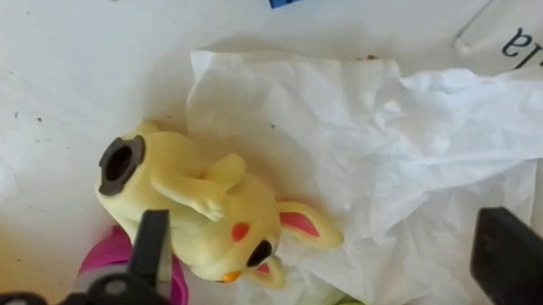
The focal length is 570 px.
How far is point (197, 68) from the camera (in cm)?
25.9
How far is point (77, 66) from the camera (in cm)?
25.7
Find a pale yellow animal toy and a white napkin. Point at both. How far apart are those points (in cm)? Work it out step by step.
Pale yellow animal toy: pixel (230, 216), depth: about 25.6 cm
White napkin: pixel (409, 150), depth: about 28.0 cm
Offset in the image plane: about 9.3 cm
Depth offset = 28.0 - 25.6 = 2.4 cm
Distance = sqrt(offset in the image plane^2 + depth offset^2) = sqrt(9.3^2 + 2.4^2) = 9.6 cm
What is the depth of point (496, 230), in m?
0.14
